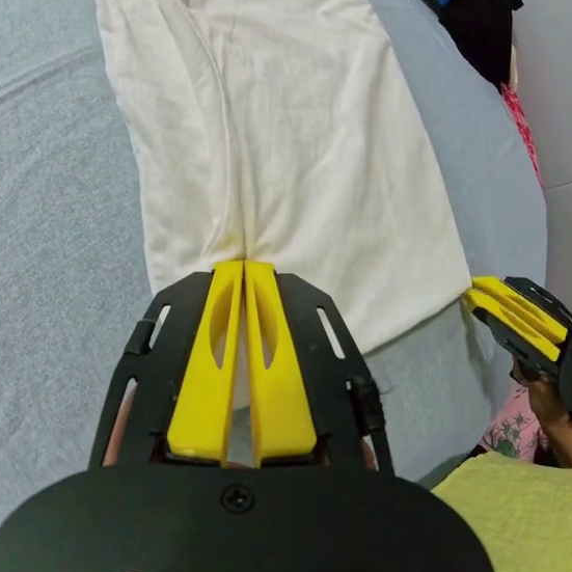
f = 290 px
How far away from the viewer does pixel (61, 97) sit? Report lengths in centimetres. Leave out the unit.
14.9

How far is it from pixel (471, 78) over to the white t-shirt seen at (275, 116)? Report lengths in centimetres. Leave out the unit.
55.2

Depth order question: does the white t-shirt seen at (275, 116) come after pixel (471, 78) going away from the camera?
No.

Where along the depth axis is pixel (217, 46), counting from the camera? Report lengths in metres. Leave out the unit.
0.198

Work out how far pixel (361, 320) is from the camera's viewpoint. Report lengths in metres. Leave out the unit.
0.243

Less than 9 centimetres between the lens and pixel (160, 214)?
No.

